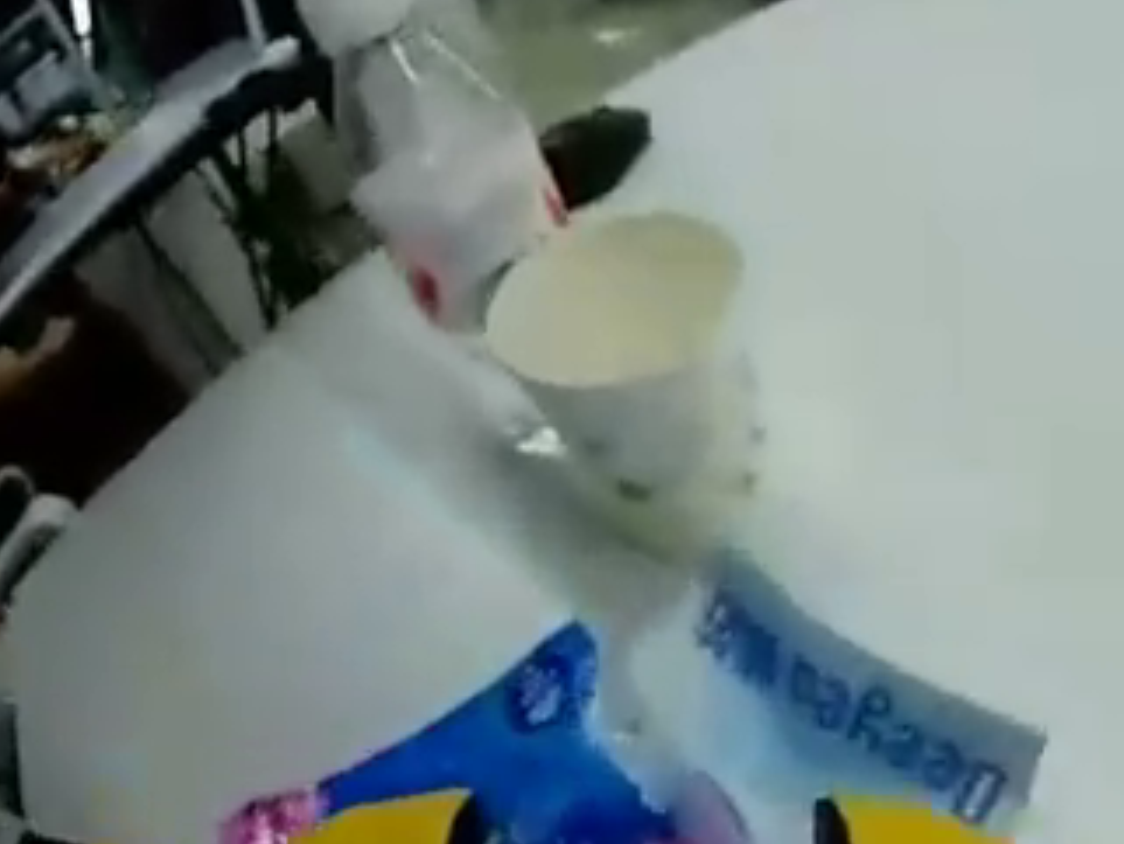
Set the gripper width for the cup at (607, 320): how wide is it? No need to be exact. Reply in plain English. Probably around 2 inches.
Looking at this picture, how long is the cup at (607, 320)? No need to be exact. Reply in plain English. 3 inches, roughly.
How far away does the cup at (607, 320) sit from the point where this was shot? No need to be exact. Reply in plain English. Maybe 7 inches.
